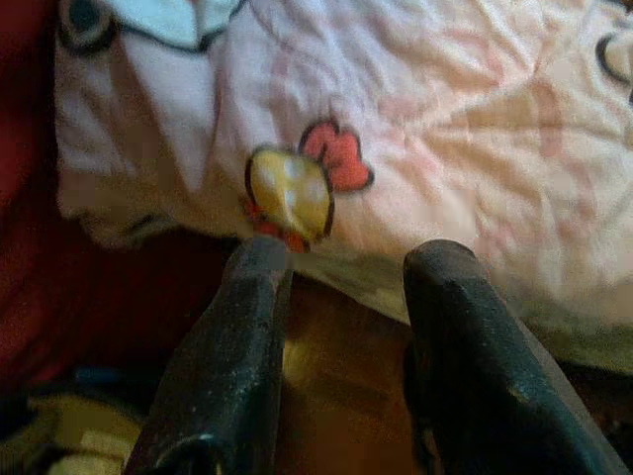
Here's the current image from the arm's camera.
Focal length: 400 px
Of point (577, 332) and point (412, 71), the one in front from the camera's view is point (412, 71).
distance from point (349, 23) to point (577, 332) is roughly 29.3cm
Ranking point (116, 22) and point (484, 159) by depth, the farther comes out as point (116, 22).
